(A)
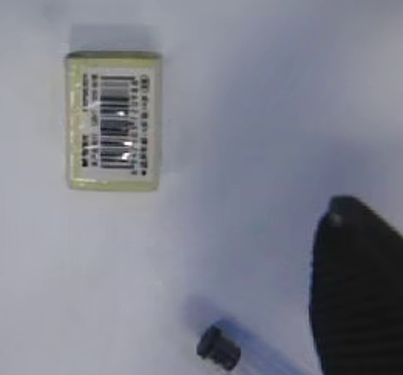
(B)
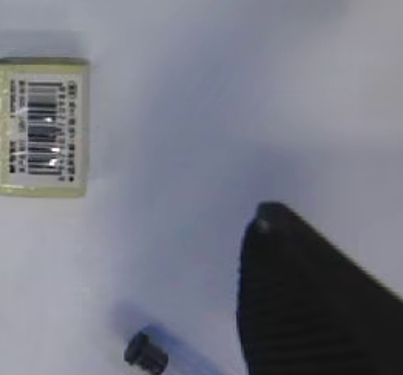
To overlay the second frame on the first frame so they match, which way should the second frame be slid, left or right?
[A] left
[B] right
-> [B]
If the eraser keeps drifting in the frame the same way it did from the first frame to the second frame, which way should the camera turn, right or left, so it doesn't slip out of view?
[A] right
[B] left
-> [B]
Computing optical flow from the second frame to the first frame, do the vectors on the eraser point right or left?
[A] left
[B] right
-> [B]
